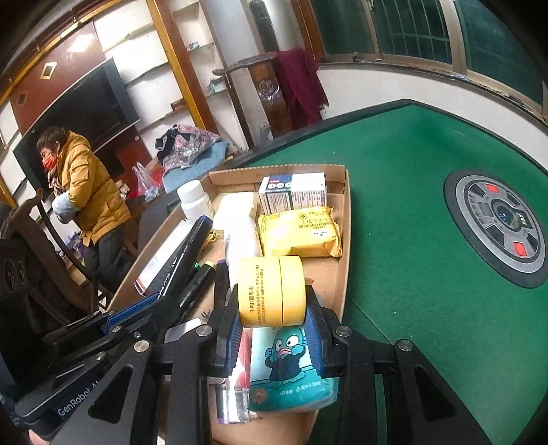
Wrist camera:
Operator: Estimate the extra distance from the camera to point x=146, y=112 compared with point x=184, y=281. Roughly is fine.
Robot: approx. 121 cm
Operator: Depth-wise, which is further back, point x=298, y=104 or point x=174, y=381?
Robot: point x=298, y=104
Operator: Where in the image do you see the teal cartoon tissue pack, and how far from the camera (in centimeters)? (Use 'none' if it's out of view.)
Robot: x=291, y=363, 10 cm
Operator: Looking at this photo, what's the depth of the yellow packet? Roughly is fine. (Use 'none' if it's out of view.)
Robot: approx. 18 cm
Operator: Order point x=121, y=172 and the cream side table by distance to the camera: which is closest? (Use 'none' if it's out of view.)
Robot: none
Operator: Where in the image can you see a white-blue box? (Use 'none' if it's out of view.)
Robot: x=293, y=191
